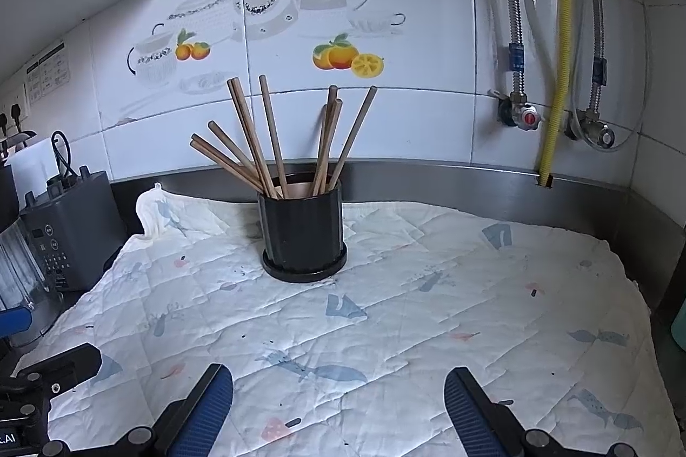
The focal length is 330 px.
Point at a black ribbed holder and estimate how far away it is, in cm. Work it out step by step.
Position in the image: (302, 230)
Opposite edges: (264, 237), (342, 230)
Apparent span = √((342 − 264)² + (237 − 230)²) = 78 px
Actual span ≈ 9.7 cm
Distance from the camera = focal length × actual span / apparent span = 330 × 9.7 / 78 = 41.0 cm
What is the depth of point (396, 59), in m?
0.380
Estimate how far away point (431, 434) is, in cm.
23.1
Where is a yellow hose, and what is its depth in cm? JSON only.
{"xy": [567, 69], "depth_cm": 30.6}
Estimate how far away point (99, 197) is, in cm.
43.4
